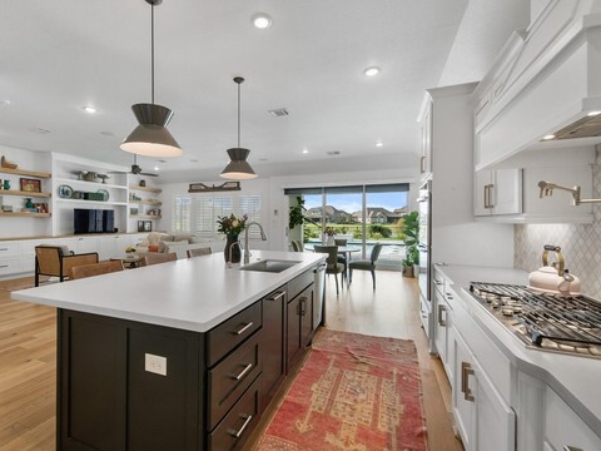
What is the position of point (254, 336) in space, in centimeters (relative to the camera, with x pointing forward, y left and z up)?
(162, 27, -63)

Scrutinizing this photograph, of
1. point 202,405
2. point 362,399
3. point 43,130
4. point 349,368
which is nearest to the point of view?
point 202,405

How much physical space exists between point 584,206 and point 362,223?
621cm

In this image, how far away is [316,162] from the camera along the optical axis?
23.8ft

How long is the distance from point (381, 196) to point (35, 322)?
7.20m

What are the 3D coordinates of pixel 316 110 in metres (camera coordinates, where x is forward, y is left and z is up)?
(3.99, -0.18, 1.56)

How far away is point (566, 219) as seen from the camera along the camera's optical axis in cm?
175

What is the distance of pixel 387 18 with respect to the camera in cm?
219

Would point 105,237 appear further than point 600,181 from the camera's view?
Yes

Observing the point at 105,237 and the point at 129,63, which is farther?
the point at 105,237

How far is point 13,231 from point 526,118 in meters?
8.59

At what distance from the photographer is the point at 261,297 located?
1.66m

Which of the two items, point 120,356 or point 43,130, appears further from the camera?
point 43,130

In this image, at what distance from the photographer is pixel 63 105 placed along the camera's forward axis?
11.7 ft

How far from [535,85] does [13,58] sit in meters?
4.00

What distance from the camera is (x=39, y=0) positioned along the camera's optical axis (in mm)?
1824

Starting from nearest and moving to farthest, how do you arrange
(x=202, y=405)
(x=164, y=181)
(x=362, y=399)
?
(x=202, y=405)
(x=362, y=399)
(x=164, y=181)

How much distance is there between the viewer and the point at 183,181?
30.6 feet

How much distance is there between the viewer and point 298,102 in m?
3.67

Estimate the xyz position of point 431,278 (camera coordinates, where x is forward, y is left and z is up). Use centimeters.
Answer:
(293, -123, -51)

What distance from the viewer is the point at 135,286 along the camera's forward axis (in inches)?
65.1

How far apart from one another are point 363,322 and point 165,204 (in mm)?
8296

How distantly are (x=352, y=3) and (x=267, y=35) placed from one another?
684 mm
